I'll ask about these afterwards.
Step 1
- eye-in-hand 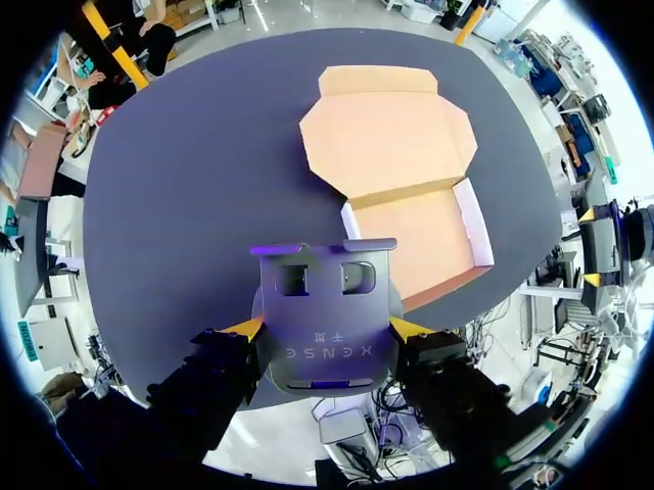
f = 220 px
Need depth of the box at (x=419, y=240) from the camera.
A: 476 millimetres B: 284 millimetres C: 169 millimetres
B
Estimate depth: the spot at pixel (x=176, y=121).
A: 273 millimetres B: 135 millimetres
A
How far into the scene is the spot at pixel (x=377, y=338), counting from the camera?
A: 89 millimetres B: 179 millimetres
A
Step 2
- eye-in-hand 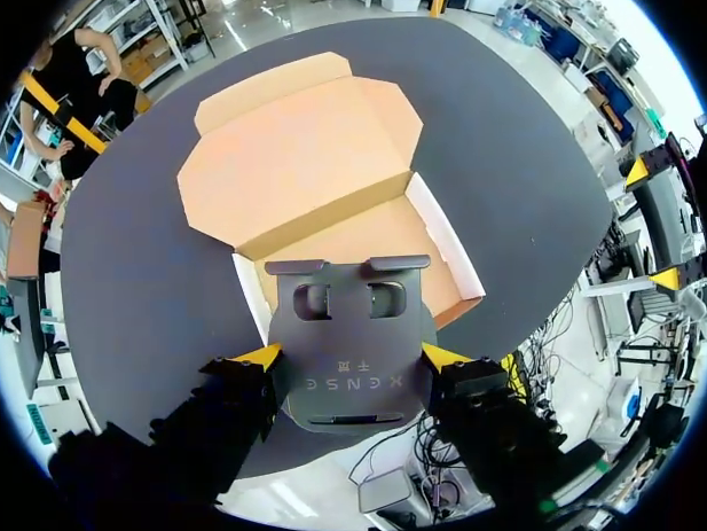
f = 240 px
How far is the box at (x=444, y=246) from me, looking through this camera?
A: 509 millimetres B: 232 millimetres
B
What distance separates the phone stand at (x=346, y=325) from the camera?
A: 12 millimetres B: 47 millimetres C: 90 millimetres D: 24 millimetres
C
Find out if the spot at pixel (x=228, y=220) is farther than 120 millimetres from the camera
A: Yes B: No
A
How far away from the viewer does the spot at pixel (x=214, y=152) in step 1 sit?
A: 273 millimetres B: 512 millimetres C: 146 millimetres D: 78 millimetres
A
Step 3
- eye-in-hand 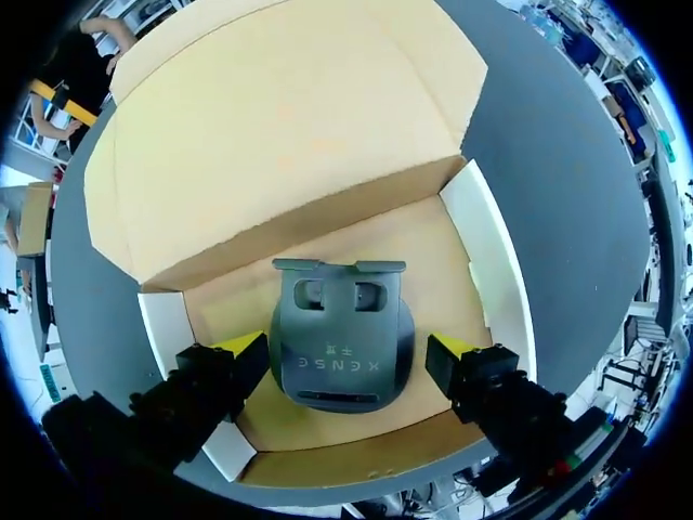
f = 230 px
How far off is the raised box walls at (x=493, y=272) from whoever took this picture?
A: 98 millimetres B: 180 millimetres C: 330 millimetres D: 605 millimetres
A
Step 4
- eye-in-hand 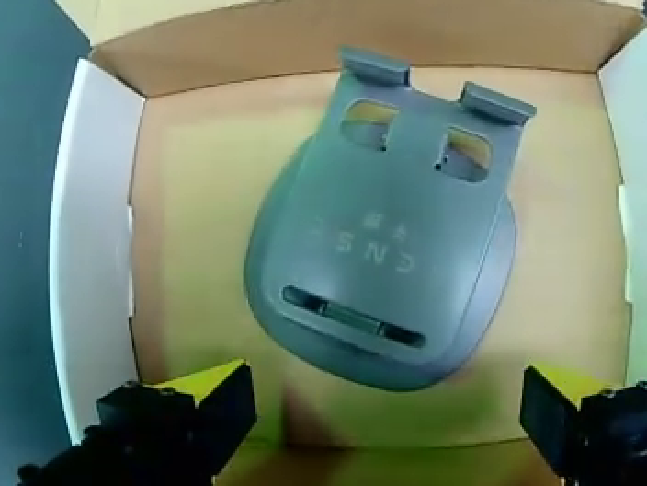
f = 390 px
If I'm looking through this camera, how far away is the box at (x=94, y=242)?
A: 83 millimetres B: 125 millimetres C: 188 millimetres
B
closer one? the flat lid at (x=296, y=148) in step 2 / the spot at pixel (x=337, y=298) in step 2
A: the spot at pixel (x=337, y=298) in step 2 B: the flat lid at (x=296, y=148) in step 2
A
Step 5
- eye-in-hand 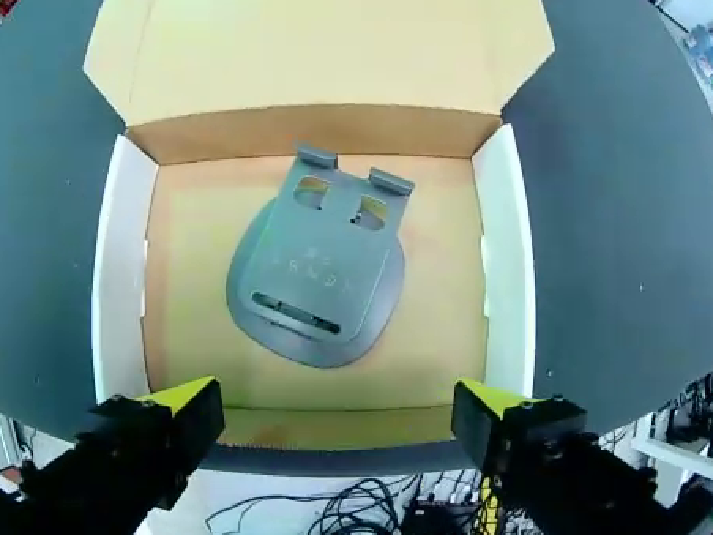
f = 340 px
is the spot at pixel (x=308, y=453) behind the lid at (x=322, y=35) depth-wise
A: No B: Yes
B
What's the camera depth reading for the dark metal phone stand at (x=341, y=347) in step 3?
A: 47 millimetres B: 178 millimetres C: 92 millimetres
C
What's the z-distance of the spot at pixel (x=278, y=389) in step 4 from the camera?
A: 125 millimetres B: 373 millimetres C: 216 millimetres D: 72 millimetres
A
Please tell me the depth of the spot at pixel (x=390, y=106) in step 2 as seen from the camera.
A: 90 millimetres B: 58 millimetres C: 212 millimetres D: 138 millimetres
C
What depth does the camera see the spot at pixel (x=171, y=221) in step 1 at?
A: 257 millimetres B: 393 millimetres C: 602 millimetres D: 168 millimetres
A
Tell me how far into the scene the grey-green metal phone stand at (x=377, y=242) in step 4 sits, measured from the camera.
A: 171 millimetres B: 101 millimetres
B
